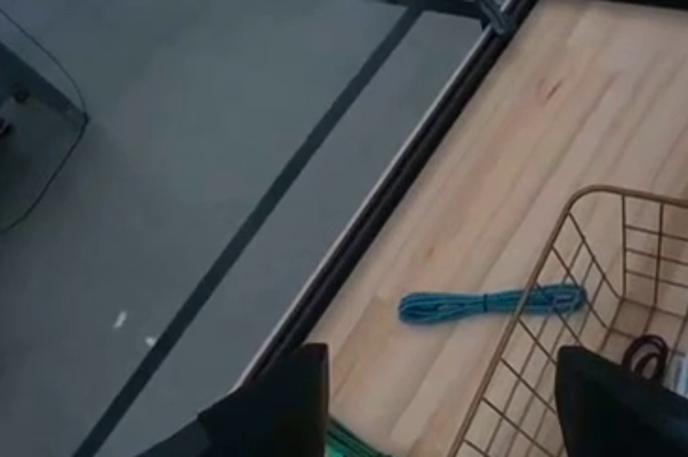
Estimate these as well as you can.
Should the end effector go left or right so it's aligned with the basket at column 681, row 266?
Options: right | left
right
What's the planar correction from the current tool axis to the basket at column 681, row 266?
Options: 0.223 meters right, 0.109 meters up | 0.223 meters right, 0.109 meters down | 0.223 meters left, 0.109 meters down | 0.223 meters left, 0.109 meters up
0.223 meters right, 0.109 meters down
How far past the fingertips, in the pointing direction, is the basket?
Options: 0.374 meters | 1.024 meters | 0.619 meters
0.374 meters
